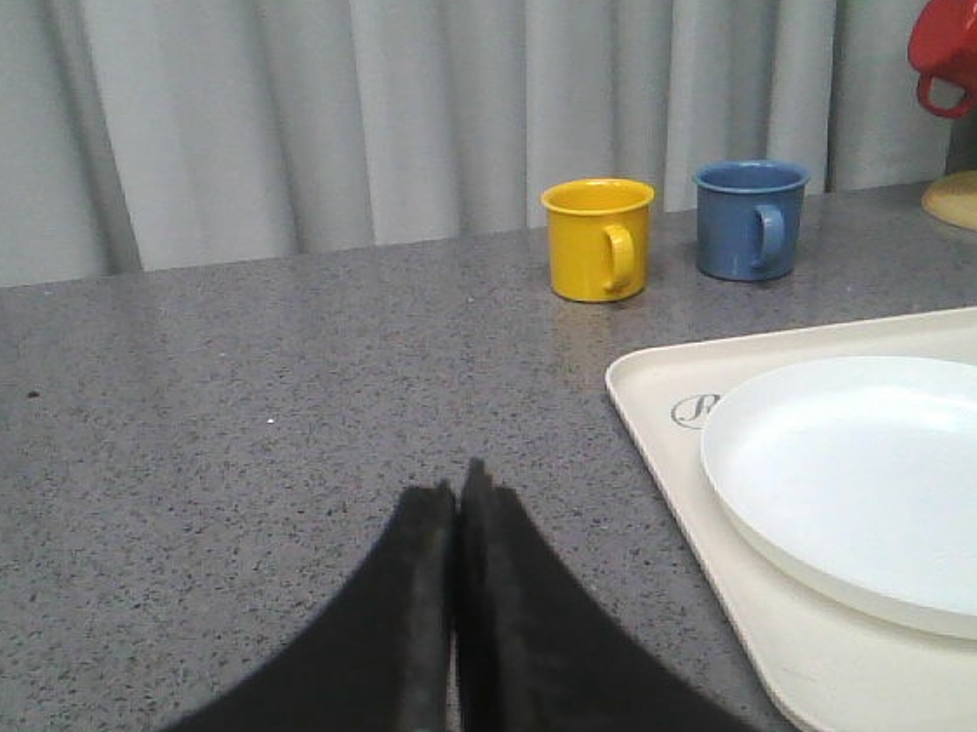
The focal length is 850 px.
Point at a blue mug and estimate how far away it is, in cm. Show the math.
Location: (748, 200)
Opposite edges: (697, 220), (798, 220)
Size in pixels = 798 − 697 = 101 px
Physical size ≈ 6.6 cm
Depth = focal length × physical size ÷ size in pixels = 850 × 6.6 ÷ 101 = 55.5 cm
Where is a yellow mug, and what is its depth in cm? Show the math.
Location: (597, 214)
Opposite edges: (550, 243), (648, 237)
Size in pixels = √((648 − 550)² + (243 − 237)²) = 98 px
Physical size ≈ 6.5 cm
Depth = focal length × physical size ÷ size in pixels = 850 × 6.5 ÷ 98 = 56.4 cm
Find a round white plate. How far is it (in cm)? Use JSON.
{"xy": [864, 470], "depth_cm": 38.6}
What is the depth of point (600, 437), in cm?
43.3
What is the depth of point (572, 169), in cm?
72.6
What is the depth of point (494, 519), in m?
0.10
